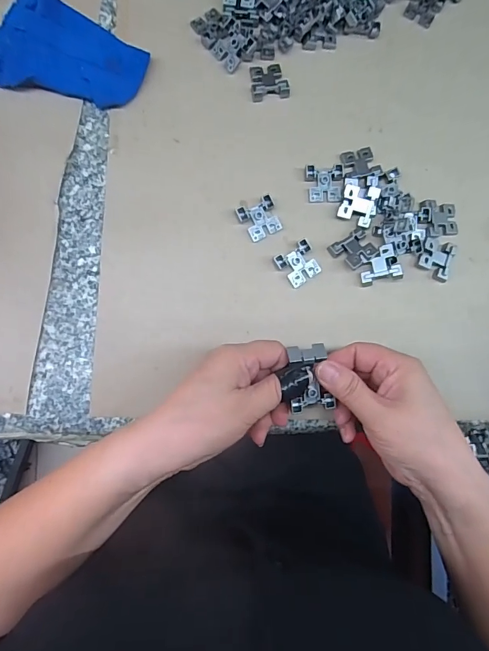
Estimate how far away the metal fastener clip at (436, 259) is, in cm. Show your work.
Endpoints: (449, 242), (437, 281)
Real size: about 3.5 cm
Apparent size = sqrt((449 - 437)^2 + (281 - 242)^2) = 41 px
Focal length: about 400 px
Distance = focal length * real size / apparent size = 400 * 3.5 / 41 = 34.1 cm
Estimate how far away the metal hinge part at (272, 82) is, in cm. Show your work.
Endpoints: (250, 90), (289, 85)
Real size: about 3.5 cm
Apparent size = sqrt((289 - 250)^2 + (90 - 85)^2) = 39 px
Distance = focal length * real size / apparent size = 400 * 3.5 / 39 = 35.9 cm
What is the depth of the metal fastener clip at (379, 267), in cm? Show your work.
Endpoints: (360, 275), (401, 265)
Real size: about 3.4 cm
Apparent size = sqrt((401 - 360)^2 + (275 - 265)^2) = 42 px
Distance = focal length * real size / apparent size = 400 * 3.4 / 42 = 32.4 cm
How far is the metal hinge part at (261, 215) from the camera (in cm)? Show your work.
Endpoints: (236, 217), (273, 201)
Real size: about 3.3 cm
Apparent size = sqrt((273 - 236)^2 + (217 - 201)^2) = 40 px
Distance = focal length * real size / apparent size = 400 * 3.3 / 40 = 33.0 cm
